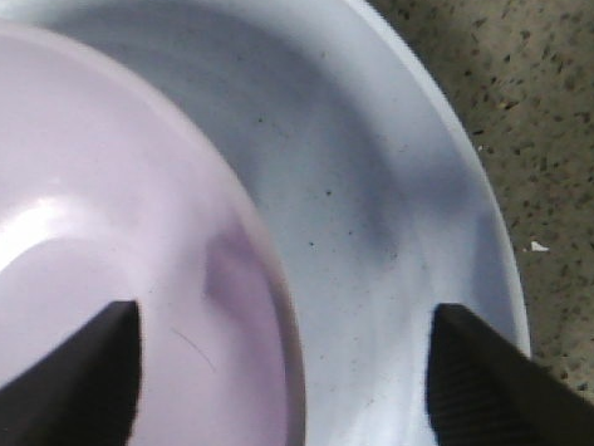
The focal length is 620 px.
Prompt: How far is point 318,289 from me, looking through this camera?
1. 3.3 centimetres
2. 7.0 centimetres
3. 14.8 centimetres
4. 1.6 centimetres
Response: 3

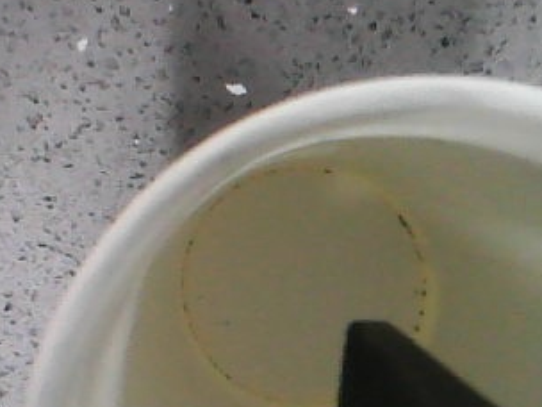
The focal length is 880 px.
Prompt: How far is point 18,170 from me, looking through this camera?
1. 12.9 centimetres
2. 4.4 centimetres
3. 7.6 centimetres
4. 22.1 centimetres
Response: 4

